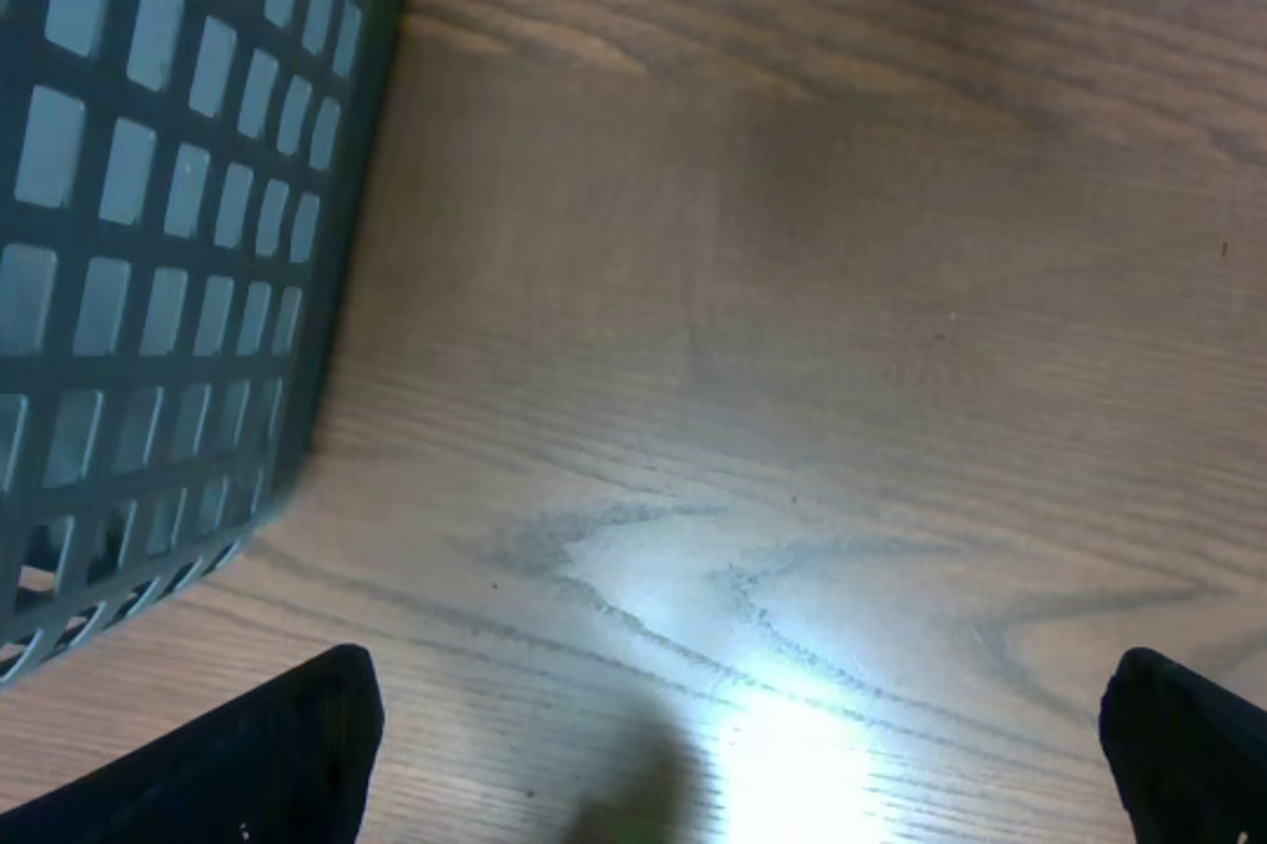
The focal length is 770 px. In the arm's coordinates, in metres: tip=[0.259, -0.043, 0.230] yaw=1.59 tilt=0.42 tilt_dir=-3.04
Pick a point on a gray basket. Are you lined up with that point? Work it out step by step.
Gray basket: pixel (179, 109)
Spot straight below the gripper: (750, 479)
Offset right in the picture ~ -0.159 m
Offset up in the picture ~ 0.115 m
Picture right, in the arm's axes = (cos(yaw), sin(yaw)) = (cos(1.59), sin(1.59)) = (-0.019, 1.000)
Picture up, in the arm's axes = (-sin(yaw), cos(yaw)) = (-1.000, -0.019)
Move = offset right * picture right + offset up * picture up = -0.159 * (-0.019, 1.000) + 0.115 * (-1.000, -0.019) = (-0.112, -0.161) m
Goal = tip + move = (0.259, -0.043) + (-0.112, -0.161) = (0.147, -0.204) m
Distance to move = sqrt((-0.112)**2 + (-0.161)**2) = 0.196 m
Lined up (within 0.02 m)? 0.196 >= 0.02, so no
